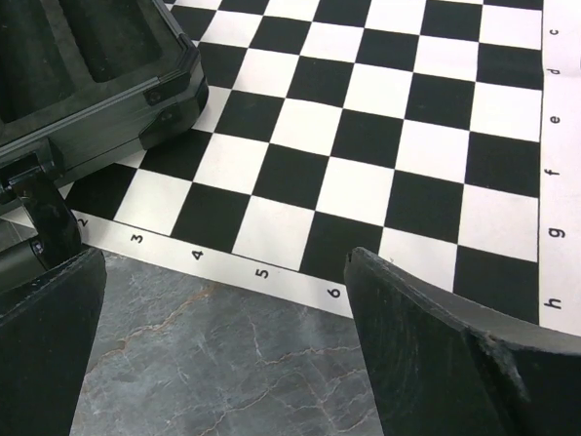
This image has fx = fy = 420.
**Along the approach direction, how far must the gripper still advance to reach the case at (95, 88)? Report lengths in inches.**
4.1 in

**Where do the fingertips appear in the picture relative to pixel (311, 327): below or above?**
above

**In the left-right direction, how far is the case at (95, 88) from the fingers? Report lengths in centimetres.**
left: 6.8 cm

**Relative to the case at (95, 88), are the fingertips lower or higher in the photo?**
lower

